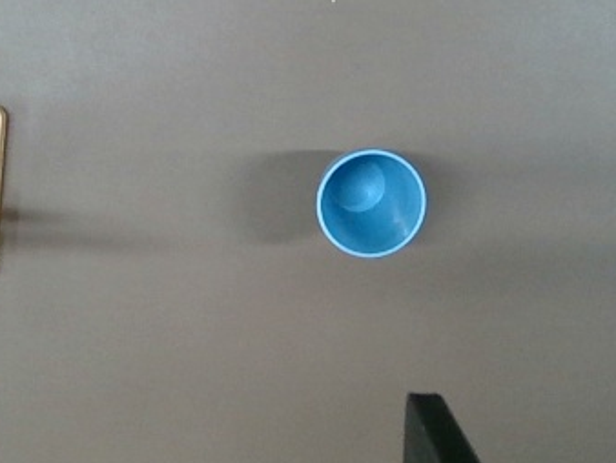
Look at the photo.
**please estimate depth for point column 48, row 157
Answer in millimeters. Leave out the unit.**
604

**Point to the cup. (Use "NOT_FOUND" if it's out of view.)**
column 369, row 201

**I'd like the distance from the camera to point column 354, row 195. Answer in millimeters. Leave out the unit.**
624

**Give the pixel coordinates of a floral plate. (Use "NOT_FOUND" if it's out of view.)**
NOT_FOUND

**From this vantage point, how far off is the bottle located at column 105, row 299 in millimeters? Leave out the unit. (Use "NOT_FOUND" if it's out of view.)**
NOT_FOUND

